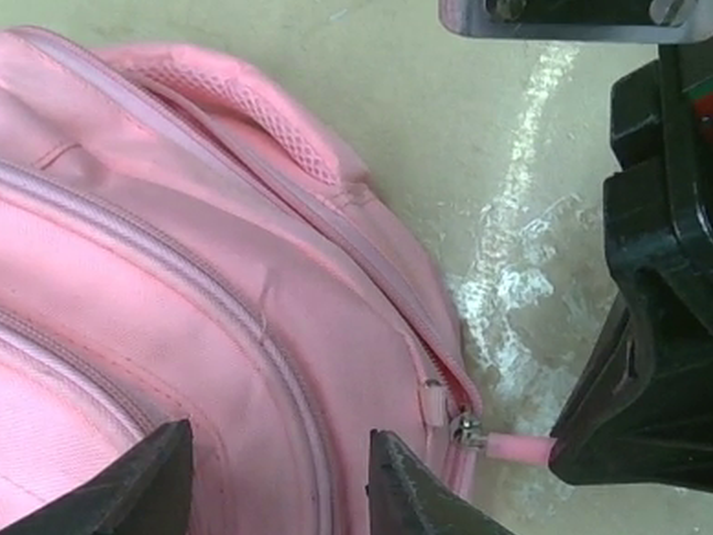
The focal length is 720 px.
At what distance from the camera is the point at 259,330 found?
0.178m

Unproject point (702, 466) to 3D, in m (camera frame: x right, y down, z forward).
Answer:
(0.090, 0.052, 0.187)

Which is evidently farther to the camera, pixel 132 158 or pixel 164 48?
pixel 164 48

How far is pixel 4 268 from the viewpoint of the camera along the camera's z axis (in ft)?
0.577

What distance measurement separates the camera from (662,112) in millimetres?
134

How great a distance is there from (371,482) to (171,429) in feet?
0.130

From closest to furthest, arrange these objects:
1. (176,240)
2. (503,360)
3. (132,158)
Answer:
(176,240), (132,158), (503,360)

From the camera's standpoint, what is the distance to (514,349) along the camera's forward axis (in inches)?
10.95

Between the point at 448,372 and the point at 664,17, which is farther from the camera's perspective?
the point at 448,372

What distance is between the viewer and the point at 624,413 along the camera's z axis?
172 mm

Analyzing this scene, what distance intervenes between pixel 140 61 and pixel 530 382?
0.190 m

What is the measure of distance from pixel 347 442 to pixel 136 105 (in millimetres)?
123

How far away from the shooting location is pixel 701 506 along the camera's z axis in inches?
9.91

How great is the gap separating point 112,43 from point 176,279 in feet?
0.737

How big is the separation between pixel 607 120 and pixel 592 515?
150mm

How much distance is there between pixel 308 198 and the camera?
0.778ft

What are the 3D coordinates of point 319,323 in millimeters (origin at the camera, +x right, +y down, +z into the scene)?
(-10, 15, 192)

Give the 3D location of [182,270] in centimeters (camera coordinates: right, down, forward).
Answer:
(-4.4, 0.1, 17.8)

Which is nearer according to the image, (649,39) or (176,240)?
(649,39)

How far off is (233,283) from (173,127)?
6.6 cm

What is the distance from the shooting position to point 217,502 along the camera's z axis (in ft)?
0.534

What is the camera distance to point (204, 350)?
0.174 m

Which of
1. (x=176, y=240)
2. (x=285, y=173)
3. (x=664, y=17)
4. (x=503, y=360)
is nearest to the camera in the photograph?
(x=664, y=17)
